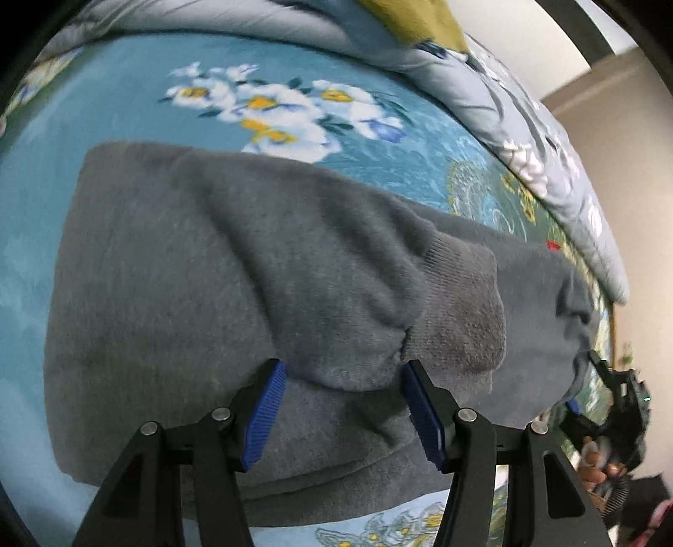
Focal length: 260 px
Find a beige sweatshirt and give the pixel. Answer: Not in this picture.
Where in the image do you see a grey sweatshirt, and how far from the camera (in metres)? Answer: x=236, y=269, 0.107 meters
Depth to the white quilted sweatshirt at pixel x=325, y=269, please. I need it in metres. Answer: No white quilted sweatshirt in view.
